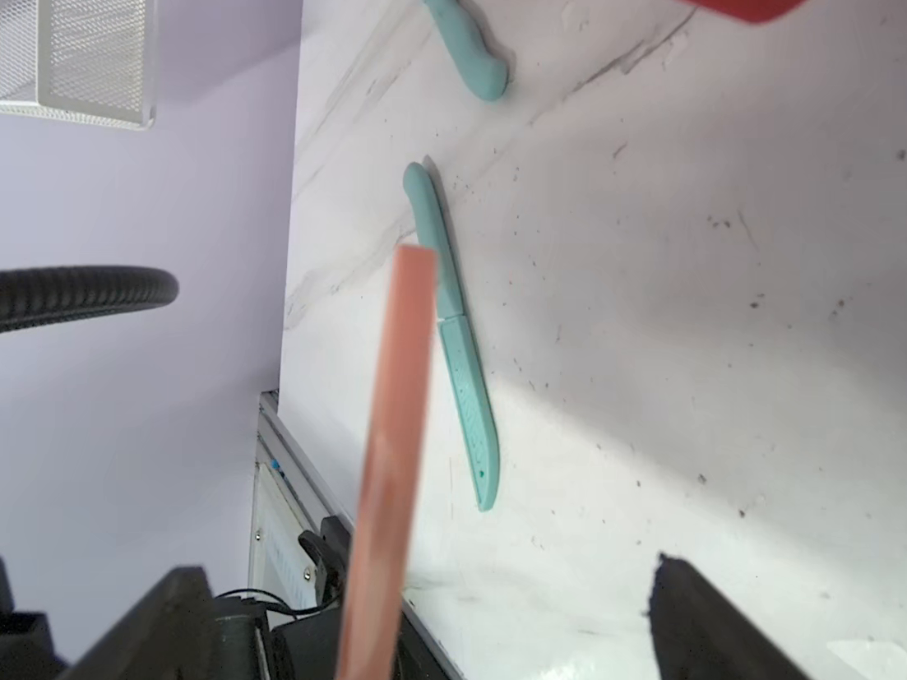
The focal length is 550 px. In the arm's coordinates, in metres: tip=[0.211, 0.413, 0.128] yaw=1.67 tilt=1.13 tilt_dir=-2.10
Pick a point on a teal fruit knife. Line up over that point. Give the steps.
Teal fruit knife: pixel (461, 356)
Spot straight below the gripper: (779, 504)
Error right in the image ≈ -0.141 m
Error up in the image ≈ 0.033 m
Image right, in the arm's axes = (cos(yaw), sin(yaw)) = (cos(1.67), sin(1.67)) = (-0.099, 0.995)
Image up, in the arm's axes = (-sin(yaw), cos(yaw)) = (-0.995, -0.099)
Move = error right × image right + error up × image up = -0.141 × (-0.099, 0.995) + 0.033 × (-0.995, -0.099) = (-0.019, -0.144) m
Target = tip + move = (0.211, 0.413) + (-0.019, -0.144) = (0.192, 0.269) m
Distance to move = √((-0.019)² + (-0.144)²) = 0.145 m
Lined up before the move (within 0.02 m)? 0.145 ≥ 0.02, so no
